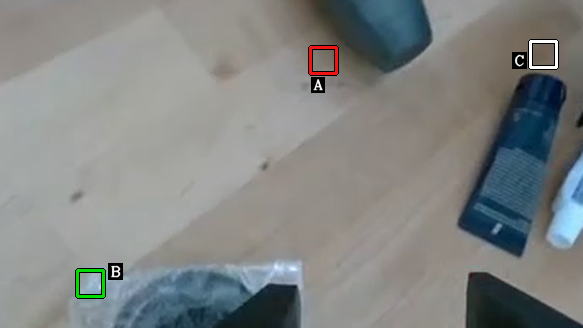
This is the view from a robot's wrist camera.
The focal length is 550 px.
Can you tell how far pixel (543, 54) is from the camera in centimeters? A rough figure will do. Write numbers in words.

thirty-six centimetres

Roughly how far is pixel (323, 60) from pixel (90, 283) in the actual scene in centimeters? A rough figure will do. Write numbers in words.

sixteen centimetres

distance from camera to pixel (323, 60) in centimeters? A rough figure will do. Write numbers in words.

thirty centimetres

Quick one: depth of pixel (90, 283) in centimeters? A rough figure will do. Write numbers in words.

twenty-three centimetres

